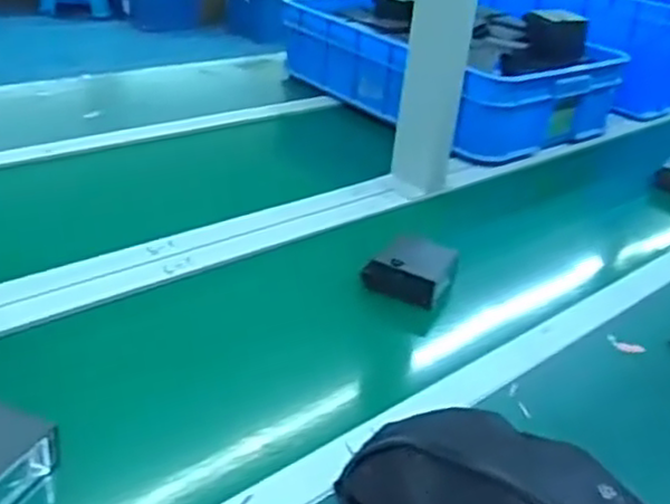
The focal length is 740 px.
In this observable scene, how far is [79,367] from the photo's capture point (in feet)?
4.42

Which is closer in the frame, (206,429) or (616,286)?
(616,286)

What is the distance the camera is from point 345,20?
140.2cm

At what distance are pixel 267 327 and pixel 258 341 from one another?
0.093 ft

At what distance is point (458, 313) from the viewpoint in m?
1.64

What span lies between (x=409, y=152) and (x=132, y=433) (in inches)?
28.51

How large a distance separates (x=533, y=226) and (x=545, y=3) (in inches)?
20.80

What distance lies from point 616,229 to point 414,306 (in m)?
0.82

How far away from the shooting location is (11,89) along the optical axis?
130.6 centimetres

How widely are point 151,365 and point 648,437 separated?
3.008ft

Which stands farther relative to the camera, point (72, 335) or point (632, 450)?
point (72, 335)

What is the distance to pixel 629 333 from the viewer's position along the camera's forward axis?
826 millimetres

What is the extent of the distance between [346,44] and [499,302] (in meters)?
0.64

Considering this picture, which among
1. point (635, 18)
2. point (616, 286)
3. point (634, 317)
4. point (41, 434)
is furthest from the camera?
point (635, 18)

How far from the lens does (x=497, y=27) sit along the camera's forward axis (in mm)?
1408

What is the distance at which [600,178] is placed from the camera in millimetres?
1420

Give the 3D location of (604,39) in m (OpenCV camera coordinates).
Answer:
(0.577, -0.454, 1.550)

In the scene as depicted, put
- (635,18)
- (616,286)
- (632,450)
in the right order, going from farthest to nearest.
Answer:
(635,18), (616,286), (632,450)

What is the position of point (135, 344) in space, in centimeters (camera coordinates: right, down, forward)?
(-36.1, 16.7, 136.5)

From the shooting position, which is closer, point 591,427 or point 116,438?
point 591,427

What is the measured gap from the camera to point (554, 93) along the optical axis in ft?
4.06

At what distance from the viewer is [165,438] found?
1364 millimetres

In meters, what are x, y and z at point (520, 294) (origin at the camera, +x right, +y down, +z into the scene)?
(0.400, 0.090, 1.587)
